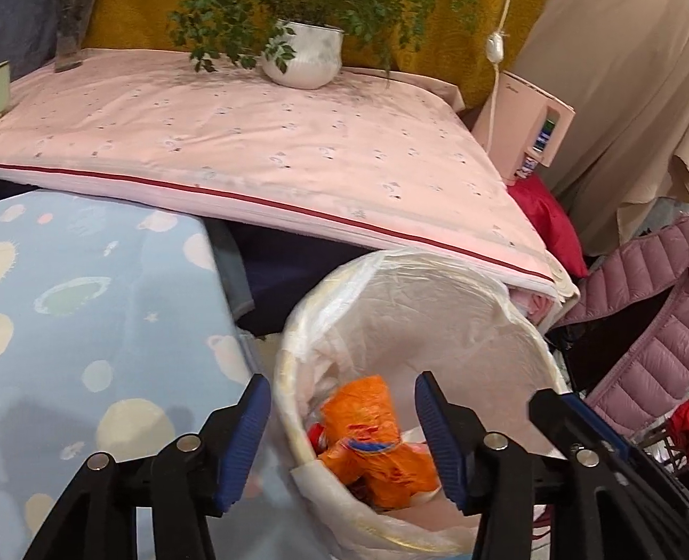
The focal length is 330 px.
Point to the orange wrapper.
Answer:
(377,442)

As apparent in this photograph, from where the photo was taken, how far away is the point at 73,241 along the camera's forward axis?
227mm

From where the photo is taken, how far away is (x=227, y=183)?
0.921 ft

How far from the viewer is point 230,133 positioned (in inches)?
14.03

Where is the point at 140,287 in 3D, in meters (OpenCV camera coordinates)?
(-0.158, 0.005, 0.220)

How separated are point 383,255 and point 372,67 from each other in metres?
0.72

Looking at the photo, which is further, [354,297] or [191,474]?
[354,297]

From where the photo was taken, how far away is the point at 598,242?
0.78 m

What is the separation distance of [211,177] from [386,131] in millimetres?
322

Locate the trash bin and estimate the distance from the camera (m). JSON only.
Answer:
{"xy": [452, 319], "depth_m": 0.331}

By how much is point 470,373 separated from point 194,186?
34.6 cm

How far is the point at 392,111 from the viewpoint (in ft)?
1.97

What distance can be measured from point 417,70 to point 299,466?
891 mm

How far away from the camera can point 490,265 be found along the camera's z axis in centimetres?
31.5

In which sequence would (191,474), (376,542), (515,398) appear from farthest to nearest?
(515,398), (376,542), (191,474)

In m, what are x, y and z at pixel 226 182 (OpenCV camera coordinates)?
(-0.108, -0.090, 0.281)

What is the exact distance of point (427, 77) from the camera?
0.73m

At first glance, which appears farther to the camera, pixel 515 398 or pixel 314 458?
pixel 515 398

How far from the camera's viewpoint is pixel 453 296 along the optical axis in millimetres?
316
